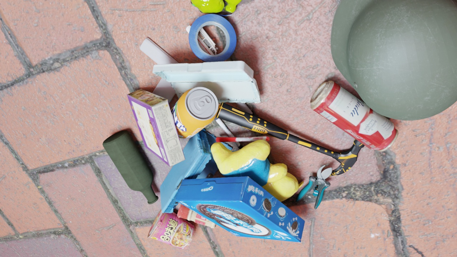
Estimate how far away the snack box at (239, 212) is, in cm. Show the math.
Opposite edges: (191, 179), (299, 241)
True span ≈ 28.3 cm
Span in pixels = √((299 - 191)² + (241 - 179)²) = 125 px
Focal length ≈ 330 px
Depth = focal length × true span / span in pixels = 330 × 28.3 / 125 = 74.7 cm
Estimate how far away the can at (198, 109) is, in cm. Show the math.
Opposite edges: (175, 124), (215, 95)
True span ≈ 10.5 cm
Span in pixels = √((215 - 175)² + (124 - 95)²) = 49 px
Depth = focal length × true span / span in pixels = 330 × 10.5 / 49 = 70.7 cm
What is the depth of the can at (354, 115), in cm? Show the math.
Opposite edges: (315, 90), (392, 143)
True span ≈ 18.2 cm
Span in pixels = √((392 - 315)² + (143 - 90)²) = 93 px
Depth = focal length × true span / span in pixels = 330 × 18.2 / 93 = 64.6 cm
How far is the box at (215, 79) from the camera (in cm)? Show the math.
Opposite edges: (152, 73), (253, 73)
True span ≈ 20.5 cm
Span in pixels = 253 - 152 = 101 px
Depth = focal length × true span / span in pixels = 330 × 20.5 / 101 = 67.0 cm
